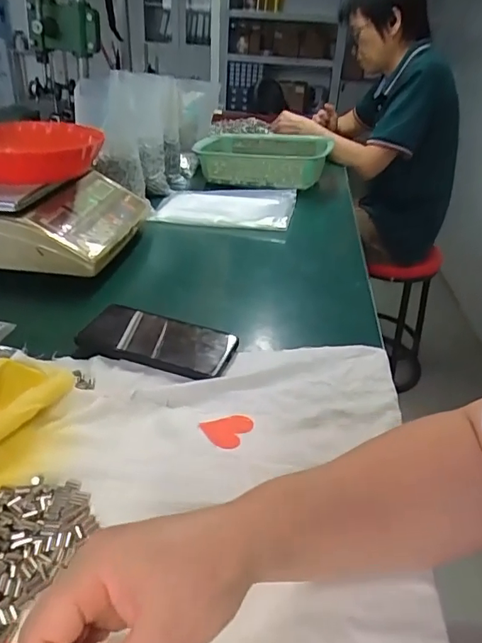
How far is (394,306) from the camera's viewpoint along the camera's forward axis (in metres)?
1.672

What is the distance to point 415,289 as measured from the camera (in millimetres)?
1610

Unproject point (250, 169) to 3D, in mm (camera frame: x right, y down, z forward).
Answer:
(19, -324, 1060)

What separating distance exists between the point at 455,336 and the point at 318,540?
1.702 meters

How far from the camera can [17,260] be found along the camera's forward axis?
0.644m

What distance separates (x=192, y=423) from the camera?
0.443 meters

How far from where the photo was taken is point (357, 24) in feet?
3.764

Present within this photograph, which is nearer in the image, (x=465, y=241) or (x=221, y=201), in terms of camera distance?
(x=221, y=201)

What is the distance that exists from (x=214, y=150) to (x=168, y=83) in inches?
6.22

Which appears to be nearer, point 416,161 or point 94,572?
point 94,572

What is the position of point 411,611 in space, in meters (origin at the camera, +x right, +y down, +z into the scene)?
(0.104, 0.177, 0.303)

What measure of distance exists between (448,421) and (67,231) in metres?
0.518

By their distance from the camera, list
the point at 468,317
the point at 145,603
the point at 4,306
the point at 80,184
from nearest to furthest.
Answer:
the point at 145,603 → the point at 4,306 → the point at 80,184 → the point at 468,317

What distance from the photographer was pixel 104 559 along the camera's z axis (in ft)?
0.718

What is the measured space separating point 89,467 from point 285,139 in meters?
0.963

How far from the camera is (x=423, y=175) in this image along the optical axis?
132.0 cm

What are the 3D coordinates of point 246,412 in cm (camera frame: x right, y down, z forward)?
(0.5, 8.2, 44.8)

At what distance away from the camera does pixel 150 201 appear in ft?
3.168

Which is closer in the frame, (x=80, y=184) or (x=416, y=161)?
(x=80, y=184)

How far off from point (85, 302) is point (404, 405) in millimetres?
1406

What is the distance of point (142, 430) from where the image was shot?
0.432 meters

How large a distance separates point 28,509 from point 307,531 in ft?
0.679

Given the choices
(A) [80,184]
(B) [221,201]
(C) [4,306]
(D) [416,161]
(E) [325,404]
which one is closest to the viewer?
(E) [325,404]
